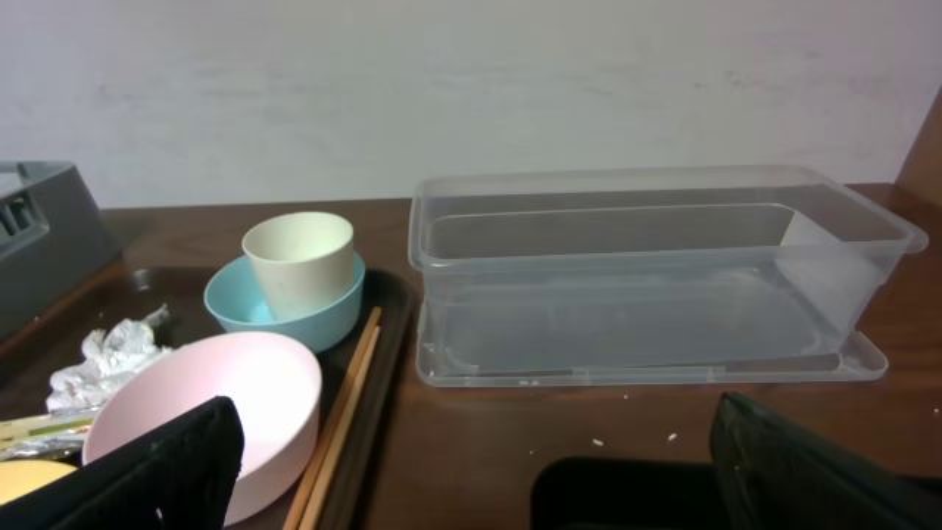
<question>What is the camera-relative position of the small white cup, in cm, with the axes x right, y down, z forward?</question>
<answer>(-12.9, -1.5, 37.0)</answer>
